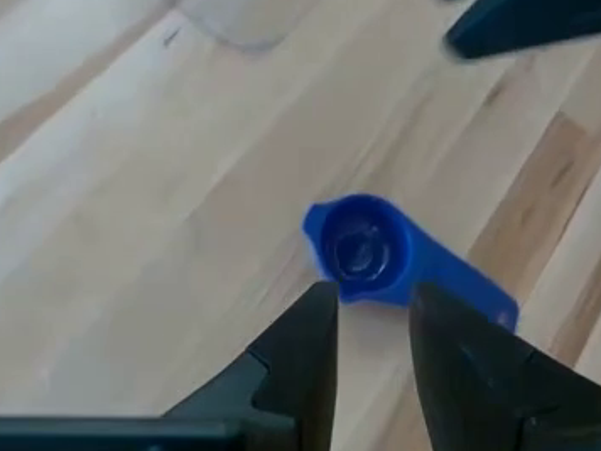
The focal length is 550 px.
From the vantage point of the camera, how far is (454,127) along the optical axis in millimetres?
335

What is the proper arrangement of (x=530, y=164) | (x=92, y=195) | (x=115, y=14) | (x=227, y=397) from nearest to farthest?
(x=227, y=397) → (x=92, y=195) → (x=115, y=14) → (x=530, y=164)

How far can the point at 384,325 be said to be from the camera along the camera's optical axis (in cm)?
29.4

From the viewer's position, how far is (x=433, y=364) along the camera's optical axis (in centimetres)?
8.8

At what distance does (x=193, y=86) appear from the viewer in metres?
0.310

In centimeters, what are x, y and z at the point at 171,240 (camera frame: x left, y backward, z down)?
(6.6, -28.6, 0.8)

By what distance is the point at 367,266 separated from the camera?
0.932 ft

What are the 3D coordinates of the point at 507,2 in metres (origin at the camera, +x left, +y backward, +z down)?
(-0.057, -0.146, -0.061)

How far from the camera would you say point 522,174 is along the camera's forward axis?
1.100 ft

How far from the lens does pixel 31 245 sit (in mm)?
273

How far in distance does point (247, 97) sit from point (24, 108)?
11.6 centimetres

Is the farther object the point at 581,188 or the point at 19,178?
the point at 581,188

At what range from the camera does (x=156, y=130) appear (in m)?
0.299

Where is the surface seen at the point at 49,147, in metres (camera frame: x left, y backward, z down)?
(0.129, -0.287, -0.040)

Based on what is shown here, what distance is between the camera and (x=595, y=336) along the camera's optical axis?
0.315 m

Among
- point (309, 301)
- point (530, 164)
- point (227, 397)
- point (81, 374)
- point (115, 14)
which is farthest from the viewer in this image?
point (530, 164)

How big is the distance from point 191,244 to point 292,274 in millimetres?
55

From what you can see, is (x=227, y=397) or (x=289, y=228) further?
(x=289, y=228)

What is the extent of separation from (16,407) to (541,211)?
0.302 meters

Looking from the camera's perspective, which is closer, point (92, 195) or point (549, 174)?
point (92, 195)

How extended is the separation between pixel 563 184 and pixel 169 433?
35.3cm

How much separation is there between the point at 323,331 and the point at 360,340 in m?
0.215
